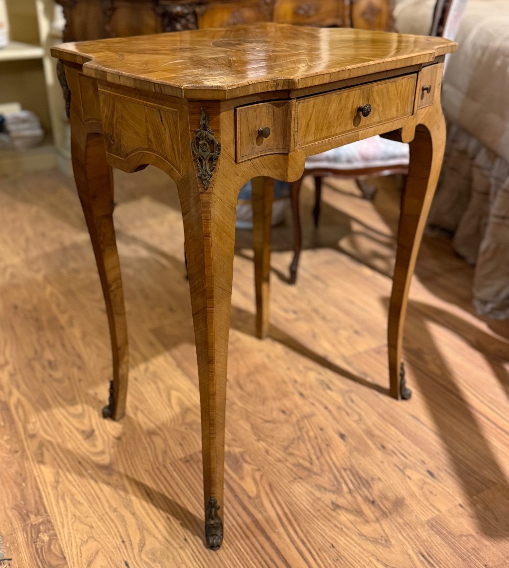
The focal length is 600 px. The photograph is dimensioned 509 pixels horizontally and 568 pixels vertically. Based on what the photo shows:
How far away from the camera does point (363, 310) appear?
180 cm

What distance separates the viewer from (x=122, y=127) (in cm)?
92

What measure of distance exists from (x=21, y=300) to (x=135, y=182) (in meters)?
1.12

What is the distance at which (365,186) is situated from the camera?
2.56 m

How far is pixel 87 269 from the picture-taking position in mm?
2045

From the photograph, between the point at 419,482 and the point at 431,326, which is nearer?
the point at 419,482

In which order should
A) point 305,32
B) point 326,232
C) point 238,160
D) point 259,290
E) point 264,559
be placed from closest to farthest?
point 238,160
point 264,559
point 305,32
point 259,290
point 326,232

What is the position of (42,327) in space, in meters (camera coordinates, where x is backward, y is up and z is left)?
(-1.71, -0.12, 0.61)

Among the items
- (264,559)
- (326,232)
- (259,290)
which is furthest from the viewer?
(326,232)

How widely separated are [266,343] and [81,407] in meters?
0.52

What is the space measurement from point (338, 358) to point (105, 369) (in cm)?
60

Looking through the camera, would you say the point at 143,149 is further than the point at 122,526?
No

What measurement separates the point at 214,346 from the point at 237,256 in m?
1.20

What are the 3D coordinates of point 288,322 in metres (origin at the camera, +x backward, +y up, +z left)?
(-1.73, -0.11, -0.10)

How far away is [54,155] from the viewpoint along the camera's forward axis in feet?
9.85

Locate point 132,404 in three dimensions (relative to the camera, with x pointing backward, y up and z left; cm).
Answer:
(-142, -28, 29)

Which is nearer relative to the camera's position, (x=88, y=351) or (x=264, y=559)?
(x=264, y=559)

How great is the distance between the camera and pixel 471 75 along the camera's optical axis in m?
1.92

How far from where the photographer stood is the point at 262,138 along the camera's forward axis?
0.85 metres

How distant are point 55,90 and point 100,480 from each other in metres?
2.22

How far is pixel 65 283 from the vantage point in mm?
1950

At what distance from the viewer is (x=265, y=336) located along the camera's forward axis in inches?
65.6

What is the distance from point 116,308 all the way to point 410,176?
2.18 feet
